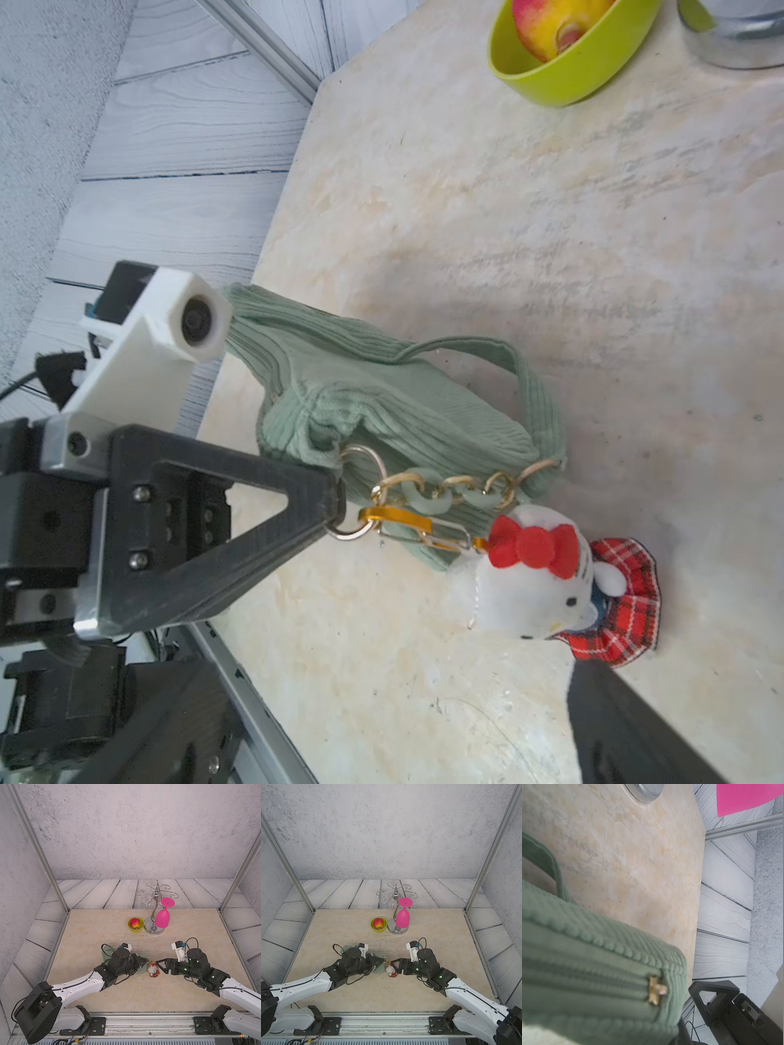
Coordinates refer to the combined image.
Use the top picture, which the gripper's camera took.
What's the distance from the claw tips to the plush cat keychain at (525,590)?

7.3 centimetres

